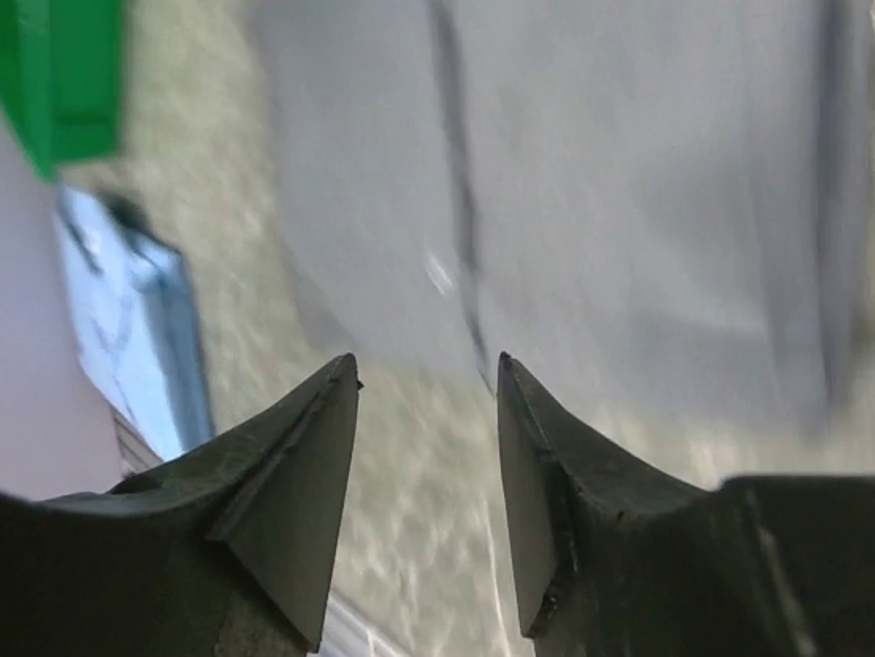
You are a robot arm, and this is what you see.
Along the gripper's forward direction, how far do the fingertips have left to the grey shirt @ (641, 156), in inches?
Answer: It's 3 in.
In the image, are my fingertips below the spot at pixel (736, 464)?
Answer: No.
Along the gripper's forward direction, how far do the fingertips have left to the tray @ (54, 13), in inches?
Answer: It's 13 in.
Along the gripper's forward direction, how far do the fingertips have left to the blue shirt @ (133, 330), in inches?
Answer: It's 9 in.
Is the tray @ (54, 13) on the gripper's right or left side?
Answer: left
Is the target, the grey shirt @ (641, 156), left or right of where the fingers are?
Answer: It's right for the grey shirt @ (641, 156).
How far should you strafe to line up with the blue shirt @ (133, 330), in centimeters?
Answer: Close to 26 cm left.
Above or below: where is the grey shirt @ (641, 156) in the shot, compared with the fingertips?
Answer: The grey shirt @ (641, 156) appears above the fingertips in the shot.
